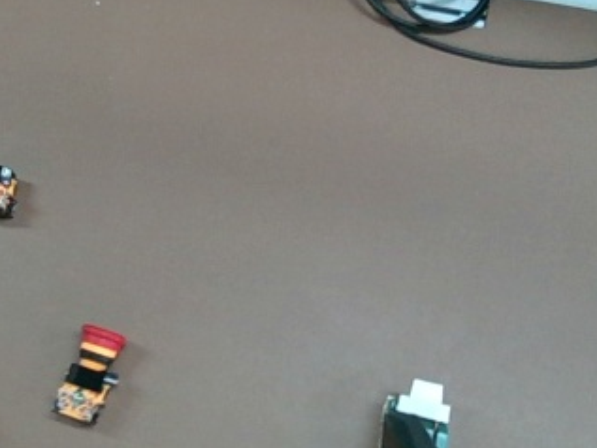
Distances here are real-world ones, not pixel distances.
| distance the spot at 552,110 to the spot at 194,72 | 0.340 m |
| camera depth of the spot at 172,409 | 0.599 m |
| the spot at 172,409 / the spot at 264,91 distance | 0.305 m |
| depth at the spot at 407,100 | 0.700 m |
| estimated depth of the spot at 264,91 | 0.697 m |
| the spot at 330,264 depth (from camera) | 0.645 m |
| depth of the spot at 552,110 | 0.702 m |
| measured depth of the spot at 334,339 | 0.624 m |
